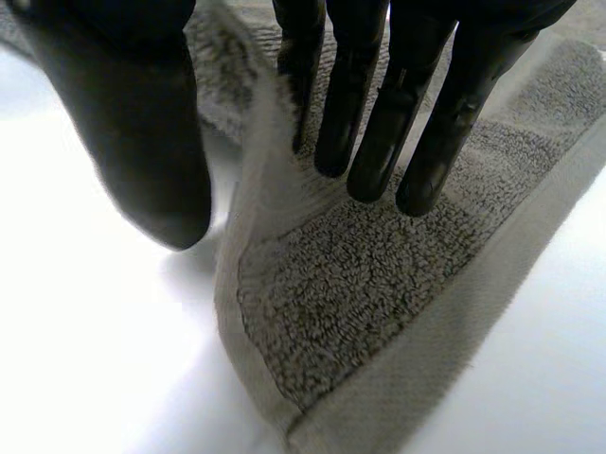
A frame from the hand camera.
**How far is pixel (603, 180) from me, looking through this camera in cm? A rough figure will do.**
19 centimeters

